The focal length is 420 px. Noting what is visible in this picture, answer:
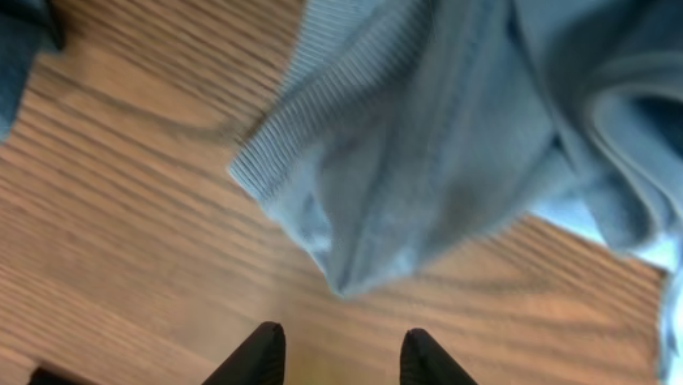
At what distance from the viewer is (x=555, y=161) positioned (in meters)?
0.098

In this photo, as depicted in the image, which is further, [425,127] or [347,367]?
[347,367]

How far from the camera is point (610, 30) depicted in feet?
0.271

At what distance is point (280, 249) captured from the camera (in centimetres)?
14.1

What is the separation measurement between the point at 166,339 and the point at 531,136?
171 mm

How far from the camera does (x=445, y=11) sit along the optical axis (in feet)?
0.290

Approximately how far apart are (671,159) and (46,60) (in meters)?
0.160

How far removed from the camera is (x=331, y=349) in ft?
0.539

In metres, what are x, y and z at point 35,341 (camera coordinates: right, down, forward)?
(-0.157, 0.076, 0.216)

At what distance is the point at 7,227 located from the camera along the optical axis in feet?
0.552

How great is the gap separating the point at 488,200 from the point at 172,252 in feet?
0.363

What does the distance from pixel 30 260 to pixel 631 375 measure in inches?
9.11

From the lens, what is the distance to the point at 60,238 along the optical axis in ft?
0.539

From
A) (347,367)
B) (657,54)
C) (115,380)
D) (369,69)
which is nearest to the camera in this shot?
(657,54)

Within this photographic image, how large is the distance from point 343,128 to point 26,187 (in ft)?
0.401

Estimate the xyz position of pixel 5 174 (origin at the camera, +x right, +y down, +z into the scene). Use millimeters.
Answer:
(-120, -6, 151)

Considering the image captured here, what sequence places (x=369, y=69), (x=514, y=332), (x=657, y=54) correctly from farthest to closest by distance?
(x=514, y=332), (x=369, y=69), (x=657, y=54)

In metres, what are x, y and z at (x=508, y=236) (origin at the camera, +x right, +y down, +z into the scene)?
(0.047, 0.012, 0.118)

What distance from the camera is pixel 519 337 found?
139mm

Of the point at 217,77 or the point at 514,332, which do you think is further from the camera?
the point at 514,332

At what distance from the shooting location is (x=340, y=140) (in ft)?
0.366

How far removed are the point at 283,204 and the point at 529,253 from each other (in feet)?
0.238
